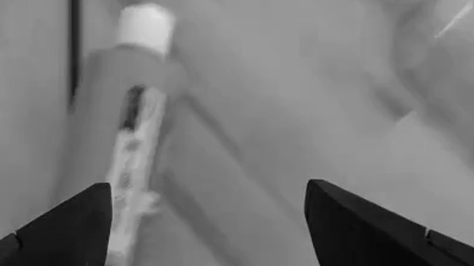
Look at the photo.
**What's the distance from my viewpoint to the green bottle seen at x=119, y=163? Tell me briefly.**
Maybe 16.6cm.

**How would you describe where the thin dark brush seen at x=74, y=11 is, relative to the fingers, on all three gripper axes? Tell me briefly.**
7.3cm left, 4.3cm up and 14.4cm forward in the gripper frame.

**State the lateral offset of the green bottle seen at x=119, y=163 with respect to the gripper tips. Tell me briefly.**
About 3.7cm left, I think.

